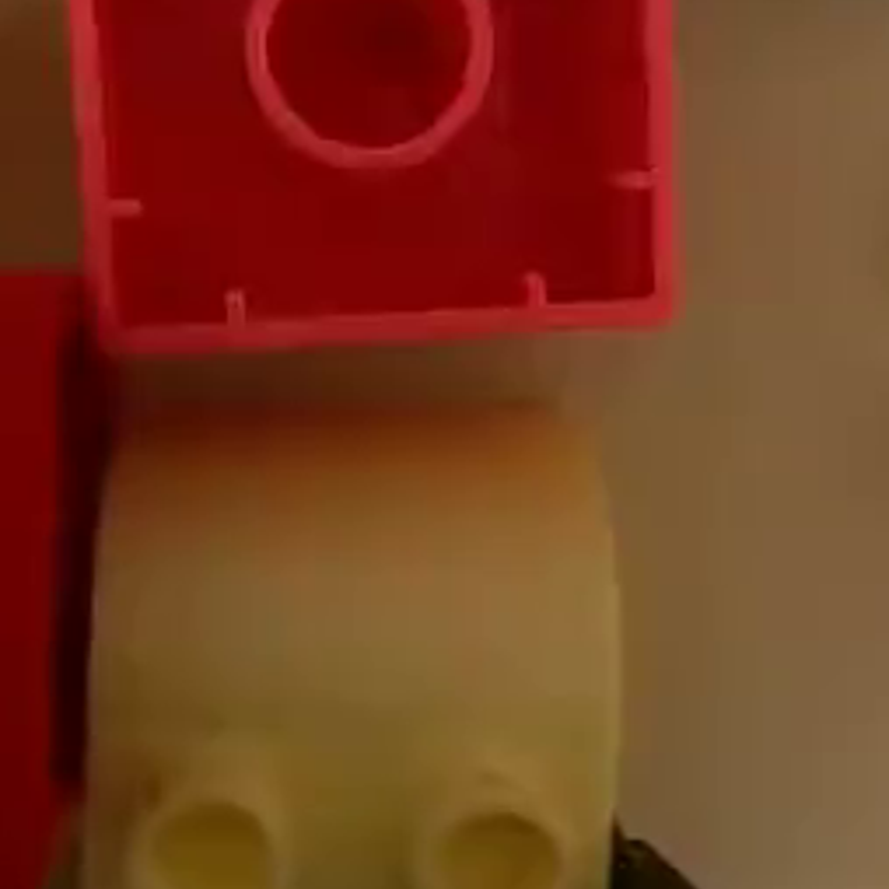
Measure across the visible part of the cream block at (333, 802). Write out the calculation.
True size: about 3.0 cm
Endpoints: (85, 792), (609, 814)
Size in pixels = sqrt((609 - 85)^2 + (814 - 792)^2) = 524 px
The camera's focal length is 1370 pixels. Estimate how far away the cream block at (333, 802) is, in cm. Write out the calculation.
Distance = focal length * true size / size in pixels = 1370 * 3.0 / 524 = 7.8 cm
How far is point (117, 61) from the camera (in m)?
0.076
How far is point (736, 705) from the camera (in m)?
0.101
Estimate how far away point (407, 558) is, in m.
0.080
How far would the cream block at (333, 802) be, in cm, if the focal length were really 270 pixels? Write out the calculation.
Distance = focal length * true size / size in pixels = 270 * 3.0 / 524 = 1.5 cm
